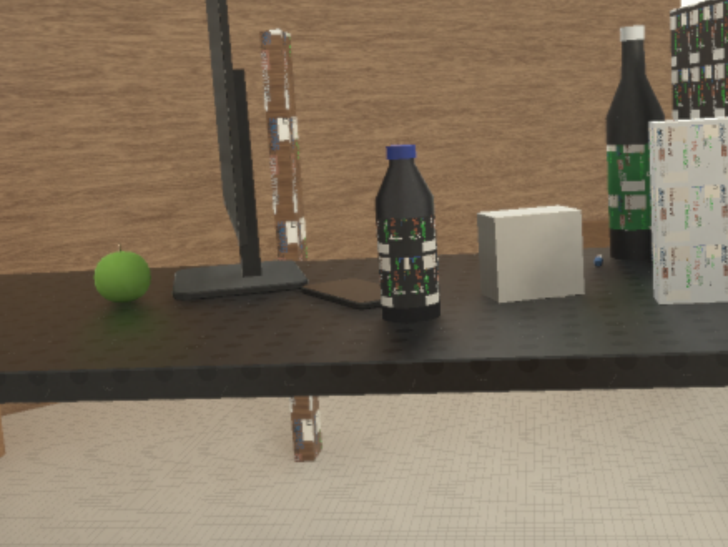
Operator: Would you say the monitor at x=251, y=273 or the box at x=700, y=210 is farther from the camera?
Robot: monitor
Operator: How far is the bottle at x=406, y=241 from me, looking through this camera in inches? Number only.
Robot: 37.9
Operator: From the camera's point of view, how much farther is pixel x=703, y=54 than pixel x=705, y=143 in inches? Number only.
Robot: 5.7
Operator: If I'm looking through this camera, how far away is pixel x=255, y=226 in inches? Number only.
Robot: 50.3
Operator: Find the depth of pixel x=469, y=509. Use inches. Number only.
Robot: 99.7
